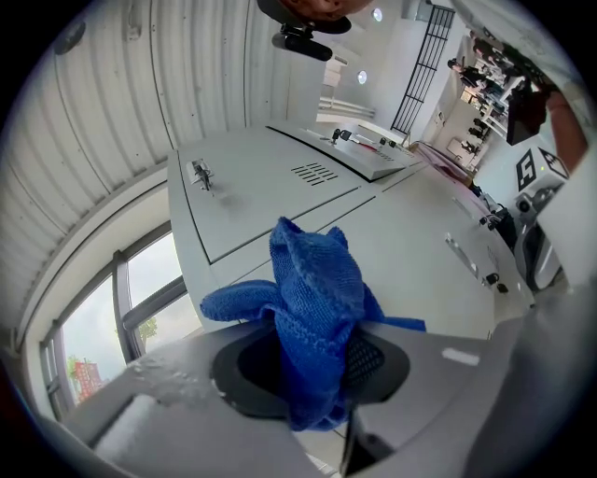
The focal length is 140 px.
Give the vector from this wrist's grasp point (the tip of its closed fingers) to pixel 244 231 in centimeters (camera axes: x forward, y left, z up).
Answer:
(4.7, 7.4, 6.7)

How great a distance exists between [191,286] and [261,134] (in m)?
0.466

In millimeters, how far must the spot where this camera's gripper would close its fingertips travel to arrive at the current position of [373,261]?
92

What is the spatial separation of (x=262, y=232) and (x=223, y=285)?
70 mm

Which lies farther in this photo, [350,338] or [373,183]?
[373,183]

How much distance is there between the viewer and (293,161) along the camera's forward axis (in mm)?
272

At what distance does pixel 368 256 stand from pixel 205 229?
0.199 metres

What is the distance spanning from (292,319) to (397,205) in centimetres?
26.4

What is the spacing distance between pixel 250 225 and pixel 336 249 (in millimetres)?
115

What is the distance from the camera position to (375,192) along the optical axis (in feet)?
0.783

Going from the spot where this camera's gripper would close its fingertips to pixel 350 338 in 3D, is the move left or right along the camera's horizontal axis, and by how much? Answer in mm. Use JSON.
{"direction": "right", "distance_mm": 22}

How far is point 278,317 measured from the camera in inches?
3.08

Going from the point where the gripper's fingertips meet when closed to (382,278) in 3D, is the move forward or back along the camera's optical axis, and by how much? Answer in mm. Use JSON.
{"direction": "forward", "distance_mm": 31}

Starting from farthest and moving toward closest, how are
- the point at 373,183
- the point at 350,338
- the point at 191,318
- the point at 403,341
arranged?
the point at 191,318
the point at 373,183
the point at 350,338
the point at 403,341

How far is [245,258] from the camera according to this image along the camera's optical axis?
0.138 m

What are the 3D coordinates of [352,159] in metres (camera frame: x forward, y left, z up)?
(0.274, -0.112, 0.184)

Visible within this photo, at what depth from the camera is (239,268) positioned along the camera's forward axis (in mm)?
131

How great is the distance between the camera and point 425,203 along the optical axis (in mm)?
257

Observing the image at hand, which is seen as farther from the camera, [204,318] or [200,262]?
[200,262]

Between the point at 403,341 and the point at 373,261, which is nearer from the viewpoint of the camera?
the point at 403,341

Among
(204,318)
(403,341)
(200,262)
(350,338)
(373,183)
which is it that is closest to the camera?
(403,341)

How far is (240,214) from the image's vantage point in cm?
17.1

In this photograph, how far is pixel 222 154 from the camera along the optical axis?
10.83 inches

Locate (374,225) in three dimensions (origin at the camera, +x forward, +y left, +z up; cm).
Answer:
(18.7, -10.5, 2.4)

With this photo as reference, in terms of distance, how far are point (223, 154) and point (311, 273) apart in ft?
1.166

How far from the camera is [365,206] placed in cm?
20.8

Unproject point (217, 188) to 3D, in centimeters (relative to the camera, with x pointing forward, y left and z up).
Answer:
(19.9, 13.5, 8.8)
